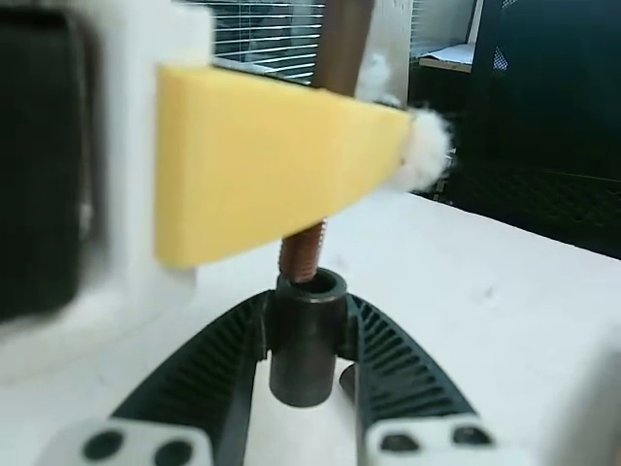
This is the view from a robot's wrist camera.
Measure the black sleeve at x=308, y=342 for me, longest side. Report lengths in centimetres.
4.0 cm
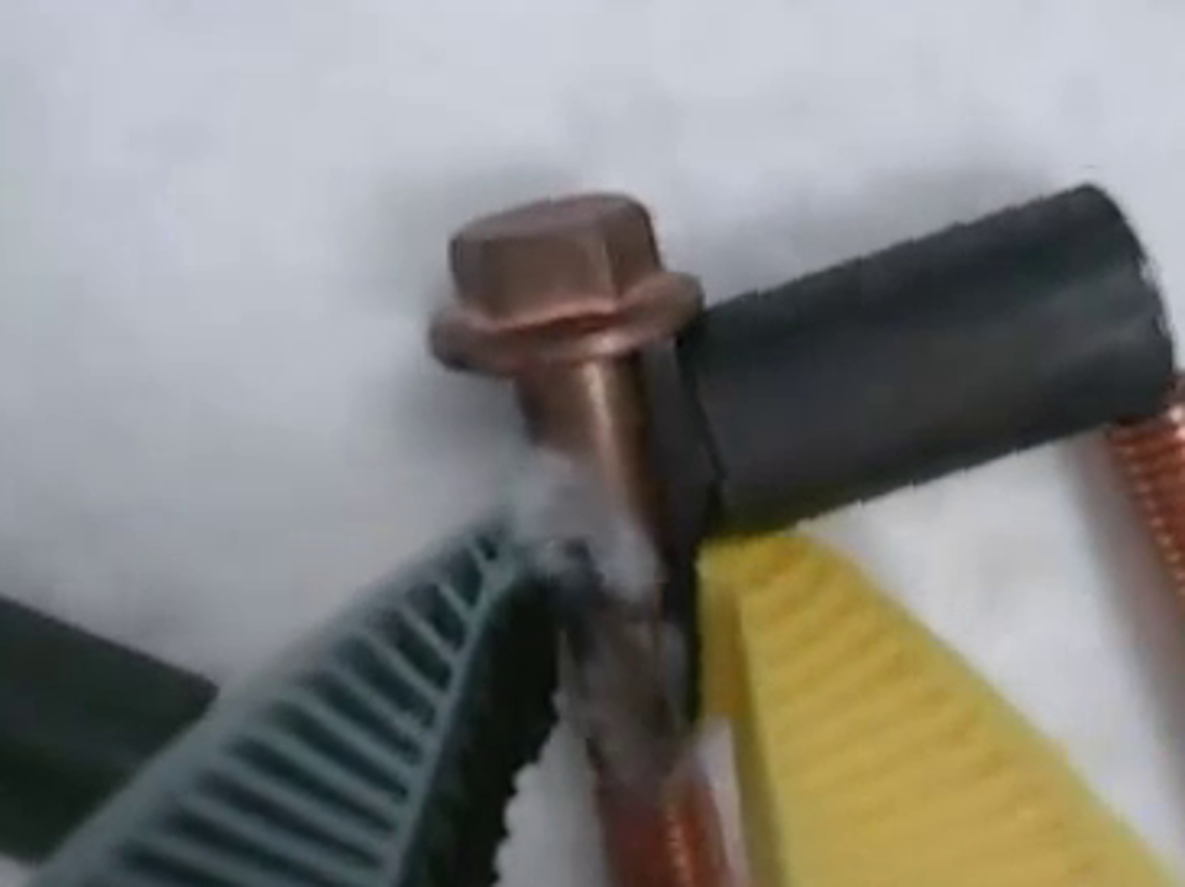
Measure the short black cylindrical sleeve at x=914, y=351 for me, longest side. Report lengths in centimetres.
3.6 cm
